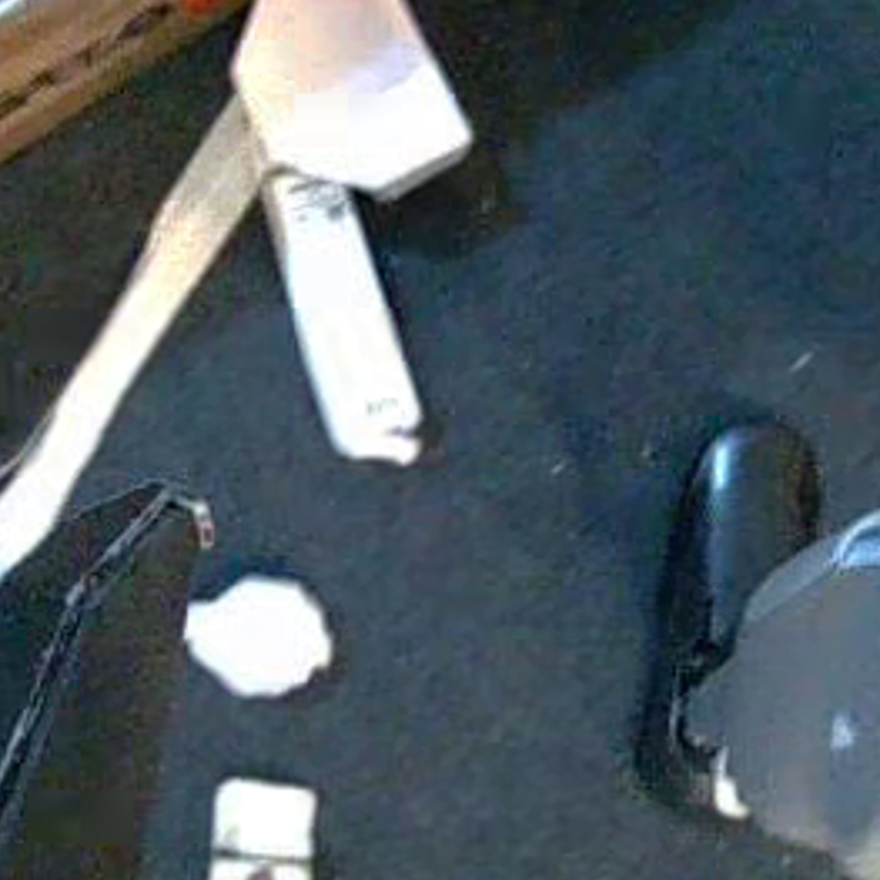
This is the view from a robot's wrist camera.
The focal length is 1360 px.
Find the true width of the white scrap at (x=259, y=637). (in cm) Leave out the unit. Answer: 5.9
